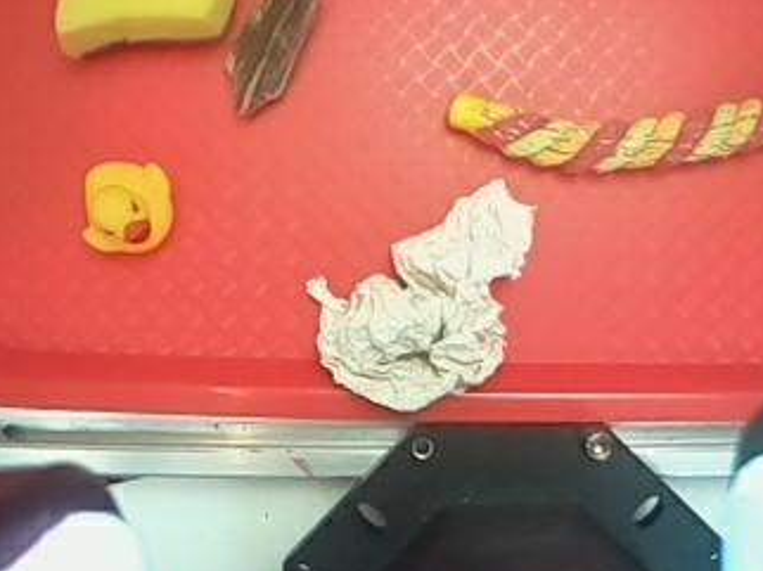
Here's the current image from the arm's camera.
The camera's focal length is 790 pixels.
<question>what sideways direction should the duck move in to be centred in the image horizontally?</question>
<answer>Right</answer>
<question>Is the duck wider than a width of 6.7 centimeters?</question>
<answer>Nope</answer>
